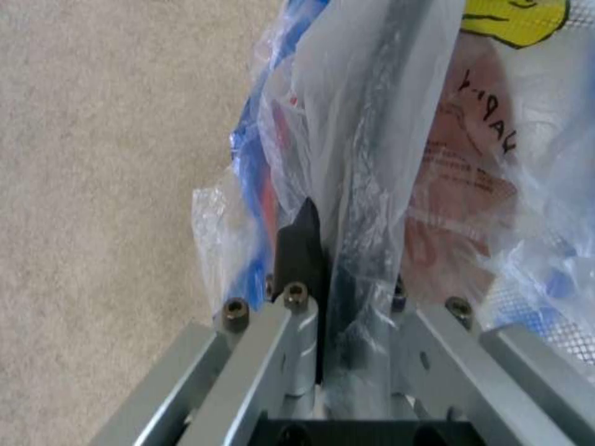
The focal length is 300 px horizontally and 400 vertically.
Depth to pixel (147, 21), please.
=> around 0.357 m
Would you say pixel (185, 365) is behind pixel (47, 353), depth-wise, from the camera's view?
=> no
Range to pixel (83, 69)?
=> around 0.340 m
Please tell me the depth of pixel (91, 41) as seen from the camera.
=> around 0.341 m
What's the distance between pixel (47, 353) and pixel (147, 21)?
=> around 0.312 m
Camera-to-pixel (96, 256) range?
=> around 0.353 m
